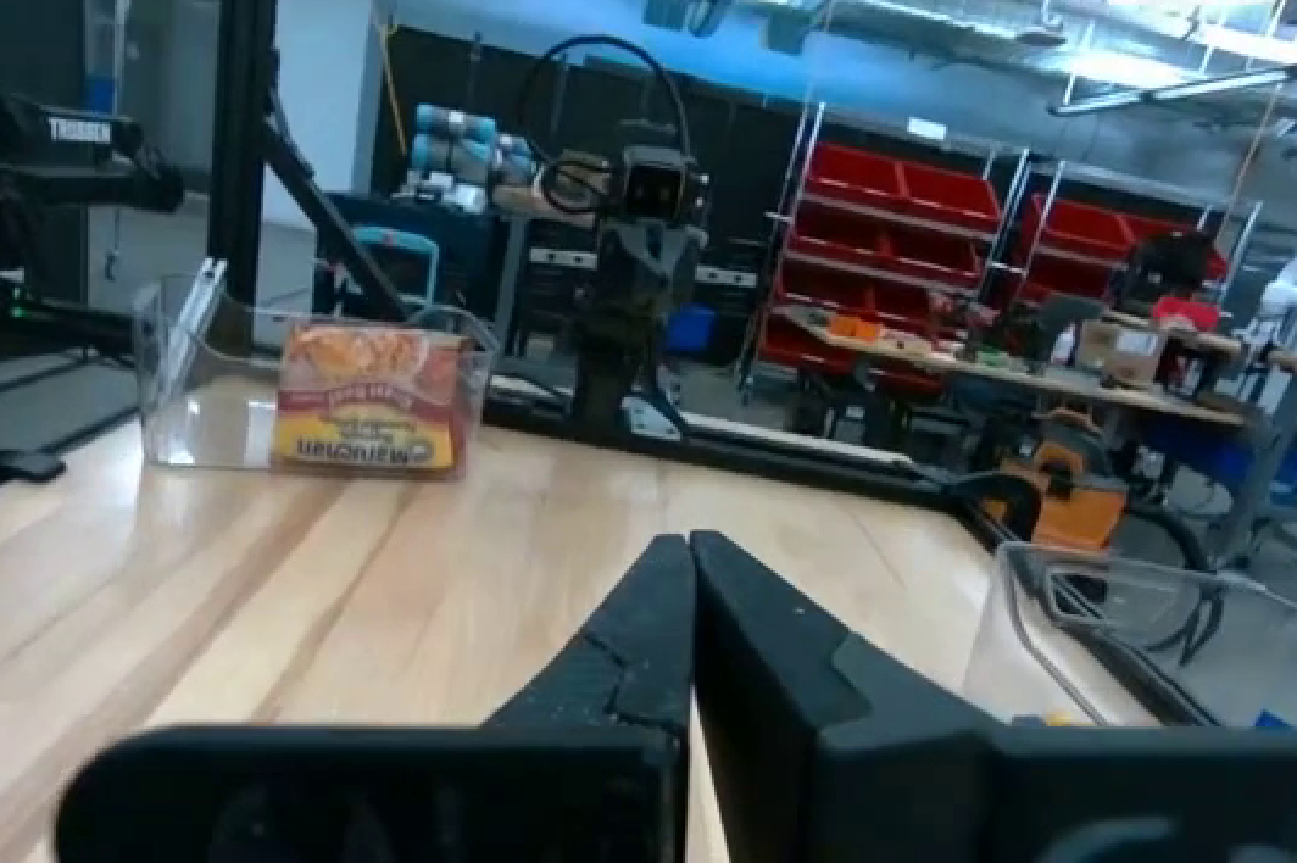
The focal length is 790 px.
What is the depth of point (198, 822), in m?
0.036
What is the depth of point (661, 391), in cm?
77.2
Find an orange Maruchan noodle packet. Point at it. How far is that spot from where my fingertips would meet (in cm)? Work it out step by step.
Where the fingertips would meet: at (683, 562), depth ≈ 10.9 cm
Orange Maruchan noodle packet: at (371, 403), depth ≈ 55.4 cm
Forward = object depth − fingertip depth = 55.4 − 10.9 = 44.5 cm
Right of the fingertips ≈ -17.6 cm
Down from the fingertips ≈ -3.6 cm
Straight-line distance = √(forward² + right² + down²) = √(44.5² + (-17.6)² + (-3.6)²) = 48.0 cm
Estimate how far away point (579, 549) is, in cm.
53.8
